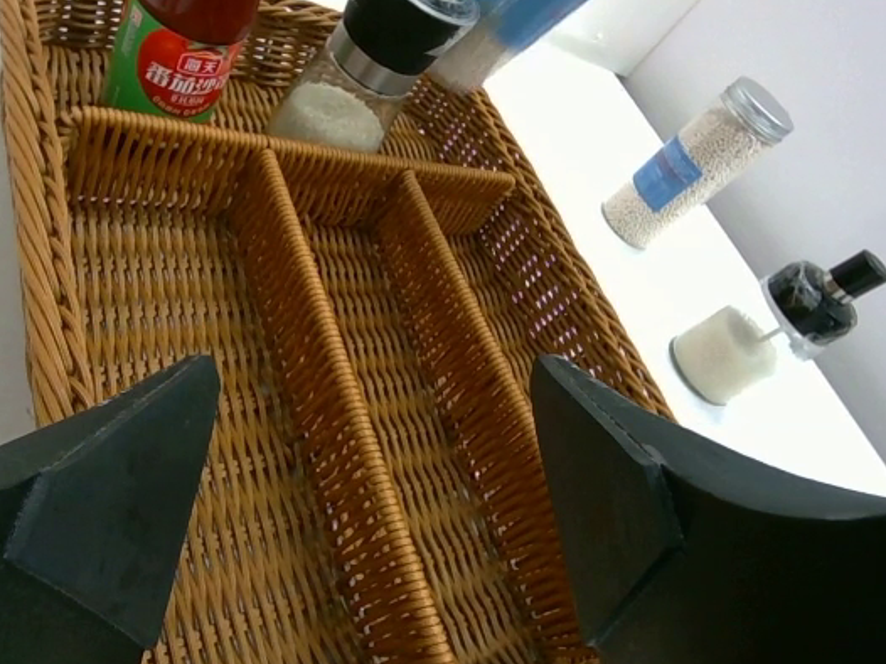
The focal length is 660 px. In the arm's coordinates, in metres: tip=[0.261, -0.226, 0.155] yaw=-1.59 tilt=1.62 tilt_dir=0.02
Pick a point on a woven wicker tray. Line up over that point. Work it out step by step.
Woven wicker tray: at (376, 300)
Going straight down, the gripper lands at: (189, 562)
Offset right in the image: about 0.068 m
Offset up in the image: about 0.154 m
Image right, in the arm's axes = (cos(yaw), sin(yaw)) = (cos(-1.59), sin(-1.59)) = (-0.019, -1.000)
Image up, in the arm's axes = (-sin(yaw), cos(yaw)) = (1.000, -0.019)
Move = offset right * image right + offset up * image up = 0.068 * (-0.019, -1.000) + 0.154 * (1.000, -0.019) = (0.153, -0.071) m
Goal = tip + move = (0.261, -0.226) + (0.153, -0.071) = (0.414, -0.297) m
Length of the move = sqrt(0.153^2 + (-0.071)^2) = 0.169 m
Lined up before the move (within 0.02 m)? 0.169 >= 0.02, so no
